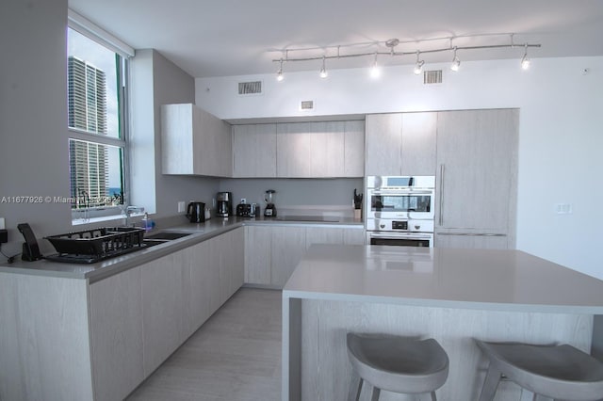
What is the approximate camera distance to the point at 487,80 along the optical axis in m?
3.04

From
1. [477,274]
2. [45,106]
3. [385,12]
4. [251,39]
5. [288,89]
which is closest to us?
[477,274]

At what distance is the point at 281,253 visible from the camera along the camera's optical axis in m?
3.42

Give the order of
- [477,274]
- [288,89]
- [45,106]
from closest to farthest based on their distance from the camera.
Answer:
[477,274], [45,106], [288,89]

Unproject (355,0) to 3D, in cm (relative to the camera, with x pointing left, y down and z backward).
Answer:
(-40, -148, -205)

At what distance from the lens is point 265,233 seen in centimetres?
345

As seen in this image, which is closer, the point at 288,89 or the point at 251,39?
the point at 251,39

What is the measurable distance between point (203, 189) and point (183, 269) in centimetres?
167

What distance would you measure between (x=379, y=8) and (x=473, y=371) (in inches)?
97.3

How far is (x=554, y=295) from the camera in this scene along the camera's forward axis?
3.76 feet

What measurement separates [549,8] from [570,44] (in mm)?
909

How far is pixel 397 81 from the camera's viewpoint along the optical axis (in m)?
3.16

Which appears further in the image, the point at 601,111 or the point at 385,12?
the point at 601,111

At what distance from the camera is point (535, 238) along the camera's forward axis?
308 centimetres

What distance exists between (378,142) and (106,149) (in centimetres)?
276

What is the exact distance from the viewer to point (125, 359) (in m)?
1.64

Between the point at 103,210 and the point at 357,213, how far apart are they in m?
2.80

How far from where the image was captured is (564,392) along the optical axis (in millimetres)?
949

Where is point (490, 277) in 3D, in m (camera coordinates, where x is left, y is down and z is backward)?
(-0.93, 0.38, -1.37)

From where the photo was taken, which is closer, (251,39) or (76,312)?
(76,312)

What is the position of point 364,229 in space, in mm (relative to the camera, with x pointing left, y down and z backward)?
(-739, 339, -3281)

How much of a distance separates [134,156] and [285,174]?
5.70ft

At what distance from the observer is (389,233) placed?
3248 millimetres
